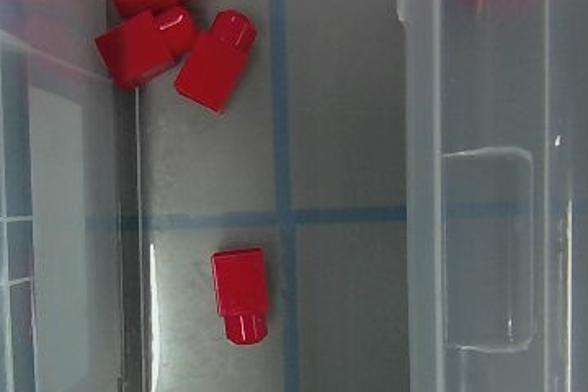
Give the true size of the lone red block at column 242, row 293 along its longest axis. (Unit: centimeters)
5.8 centimeters end to end.

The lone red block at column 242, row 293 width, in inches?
About 1.2 inches, judging by the image.

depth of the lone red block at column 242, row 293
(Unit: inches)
17.8 inches from the camera.

